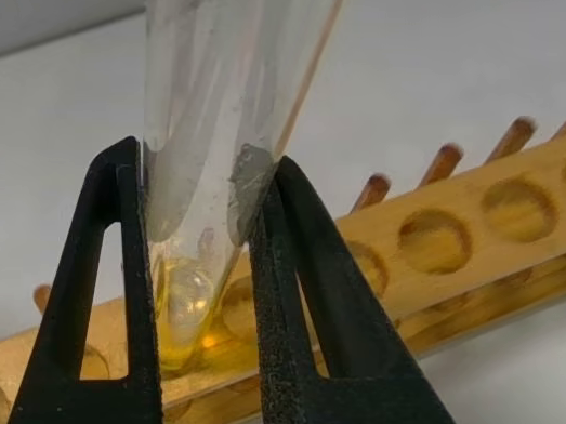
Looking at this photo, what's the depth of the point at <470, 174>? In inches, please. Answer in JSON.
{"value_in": 9.4}

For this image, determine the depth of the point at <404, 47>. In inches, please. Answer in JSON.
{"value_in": 14.8}

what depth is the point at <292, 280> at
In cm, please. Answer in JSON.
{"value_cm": 10.1}

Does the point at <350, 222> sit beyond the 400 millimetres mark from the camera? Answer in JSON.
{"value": false}

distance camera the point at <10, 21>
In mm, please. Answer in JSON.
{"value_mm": 332}

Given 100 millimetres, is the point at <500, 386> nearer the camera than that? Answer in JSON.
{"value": false}

